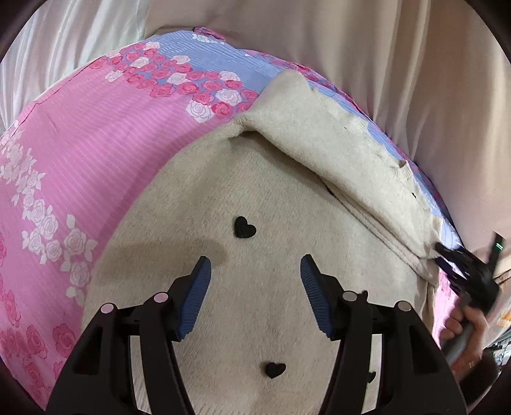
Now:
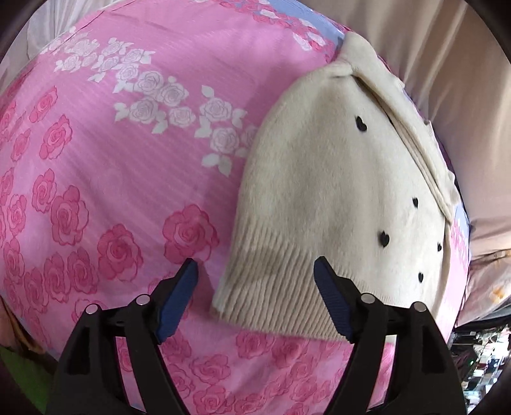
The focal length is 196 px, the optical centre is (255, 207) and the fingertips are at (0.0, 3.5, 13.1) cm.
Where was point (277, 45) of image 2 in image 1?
[159, 129]
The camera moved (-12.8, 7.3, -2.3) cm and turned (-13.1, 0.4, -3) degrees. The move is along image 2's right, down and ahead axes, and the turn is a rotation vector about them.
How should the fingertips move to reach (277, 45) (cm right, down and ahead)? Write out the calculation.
In image 1: (159, 129)
Lens distortion: too large to triangulate
Depth by eye ≈ 18.0 cm
Right of the camera ≈ 2.8 cm
Down from the camera ≈ -20.2 cm
From the fingertips = (right, down, depth) − fingertips = (2.8, -20.2, 18.0) − (0.0, 3.5, 13.1) = (2.8, -23.7, 4.9) cm
Between the fingers? no
